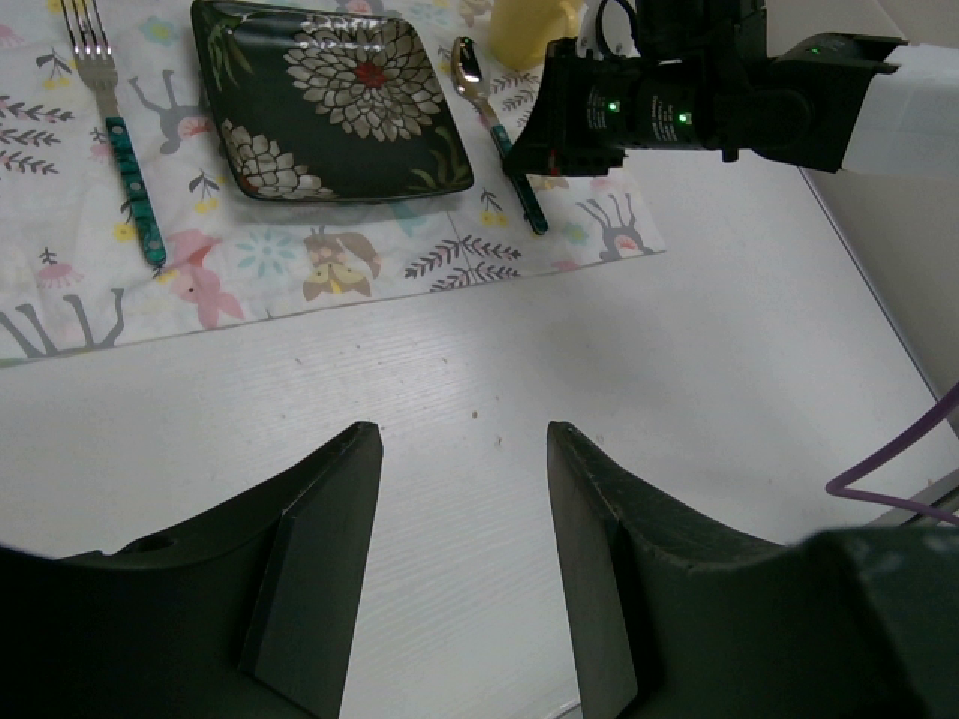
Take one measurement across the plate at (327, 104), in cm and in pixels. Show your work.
Actual span ≈ 19.3 cm
Opposite edges: (209, 101), (444, 101)
Apparent span = 444 - 209 = 235 px
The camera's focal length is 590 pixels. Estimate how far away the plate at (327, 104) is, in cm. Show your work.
Distance = focal length · actual span / apparent span = 590 · 19.3 / 235 = 48.5 cm
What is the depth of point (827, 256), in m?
0.70
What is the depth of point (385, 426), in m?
0.41
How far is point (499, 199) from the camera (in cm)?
52.4
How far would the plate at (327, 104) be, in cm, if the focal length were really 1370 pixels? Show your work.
Distance = focal length · actual span / apparent span = 1370 · 19.3 / 235 = 112.5 cm
